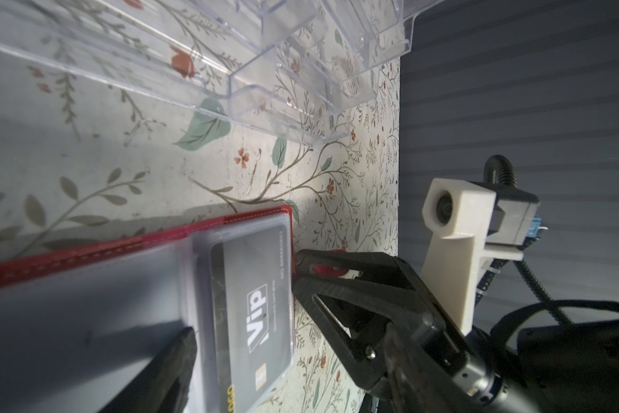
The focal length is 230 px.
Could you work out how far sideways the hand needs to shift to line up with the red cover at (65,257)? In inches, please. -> left by 2.7 in
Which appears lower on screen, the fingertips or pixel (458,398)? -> pixel (458,398)
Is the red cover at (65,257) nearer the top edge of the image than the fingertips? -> yes
